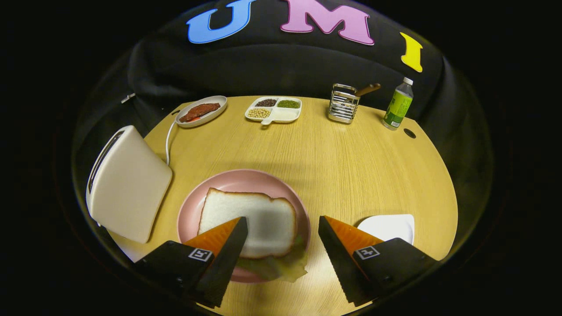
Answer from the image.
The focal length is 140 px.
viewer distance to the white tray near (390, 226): 17.1 cm.
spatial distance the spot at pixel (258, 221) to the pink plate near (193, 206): 12.4 cm.
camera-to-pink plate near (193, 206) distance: 19.5 cm.
